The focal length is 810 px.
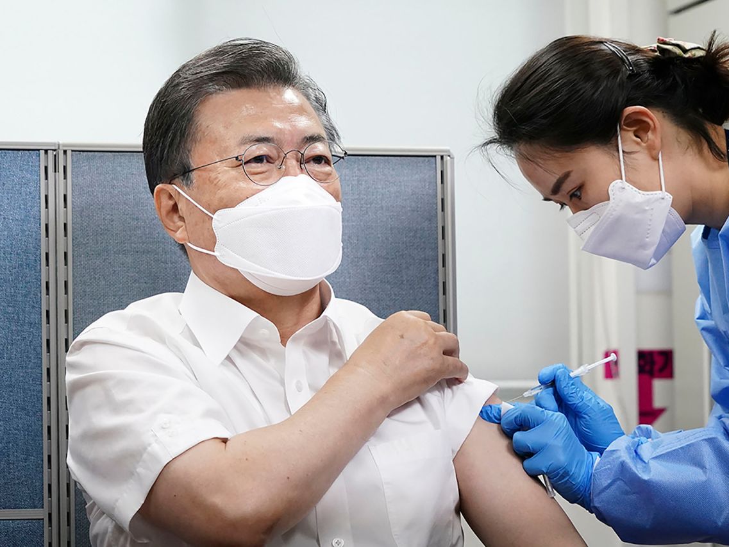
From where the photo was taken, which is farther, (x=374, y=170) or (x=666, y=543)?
(x=374, y=170)

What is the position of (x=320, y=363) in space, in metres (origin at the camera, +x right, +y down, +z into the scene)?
(-0.07, 0.15, 1.36)

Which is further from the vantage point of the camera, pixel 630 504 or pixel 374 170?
pixel 374 170

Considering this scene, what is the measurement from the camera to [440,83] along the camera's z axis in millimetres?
2679

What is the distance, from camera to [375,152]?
5.97ft

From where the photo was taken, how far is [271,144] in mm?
1322

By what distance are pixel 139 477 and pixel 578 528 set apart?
76.1 inches

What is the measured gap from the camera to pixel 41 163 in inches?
67.3

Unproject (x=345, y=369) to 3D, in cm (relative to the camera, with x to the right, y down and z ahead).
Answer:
(-3, 14, 119)

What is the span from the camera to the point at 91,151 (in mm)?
1733

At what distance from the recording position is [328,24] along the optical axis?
262 centimetres

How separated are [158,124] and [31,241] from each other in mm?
495

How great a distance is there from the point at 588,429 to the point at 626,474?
21cm

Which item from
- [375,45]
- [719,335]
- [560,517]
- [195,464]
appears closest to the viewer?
[195,464]

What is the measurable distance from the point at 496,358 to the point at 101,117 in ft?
4.84

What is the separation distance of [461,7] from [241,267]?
1.74m

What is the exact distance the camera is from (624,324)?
261 centimetres

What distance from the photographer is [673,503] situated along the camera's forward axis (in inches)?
50.5

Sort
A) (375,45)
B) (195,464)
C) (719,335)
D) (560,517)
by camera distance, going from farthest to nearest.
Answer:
(375,45), (719,335), (560,517), (195,464)

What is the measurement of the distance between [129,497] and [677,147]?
110 centimetres

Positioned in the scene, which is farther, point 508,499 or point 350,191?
point 350,191

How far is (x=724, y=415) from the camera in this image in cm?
148

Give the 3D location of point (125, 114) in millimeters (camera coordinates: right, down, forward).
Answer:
(-736, -491, 2501)
